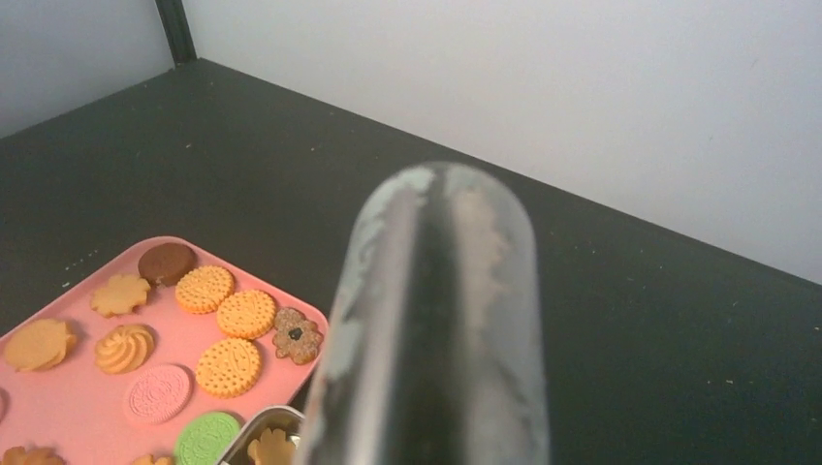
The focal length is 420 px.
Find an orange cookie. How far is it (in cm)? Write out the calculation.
Pixel: (204, 290)
Edges: (183, 309), (223, 268)
Apparent span = √((223 - 183)² + (309 - 268)²) = 57 px
Physical span ≈ 4.7 cm
Depth = focal length · physical span / apparent span = 420 · 4.7 / 57 = 34.6 cm
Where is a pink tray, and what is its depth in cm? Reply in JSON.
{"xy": [64, 401], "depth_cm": 29.9}
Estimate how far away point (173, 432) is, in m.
0.289
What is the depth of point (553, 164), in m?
0.531
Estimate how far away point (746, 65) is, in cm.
38.1
